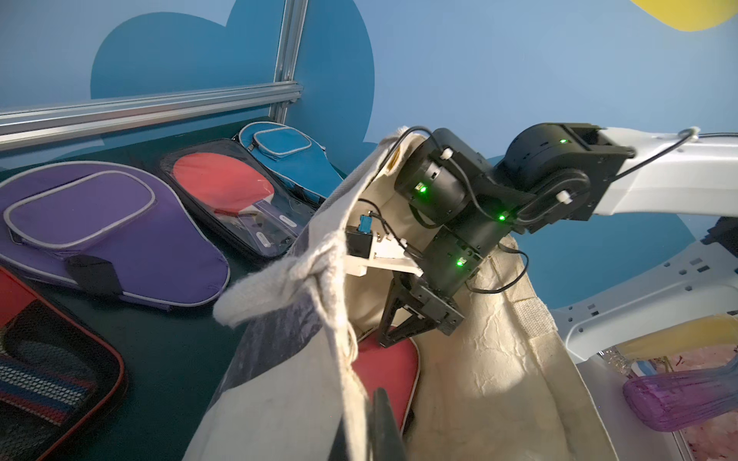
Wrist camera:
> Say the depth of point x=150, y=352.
about 28.5 cm
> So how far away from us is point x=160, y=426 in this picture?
about 25.5 cm
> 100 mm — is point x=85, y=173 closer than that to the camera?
no
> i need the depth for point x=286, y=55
about 61.0 cm
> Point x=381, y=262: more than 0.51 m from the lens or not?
no
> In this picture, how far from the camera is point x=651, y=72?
about 41.1 cm
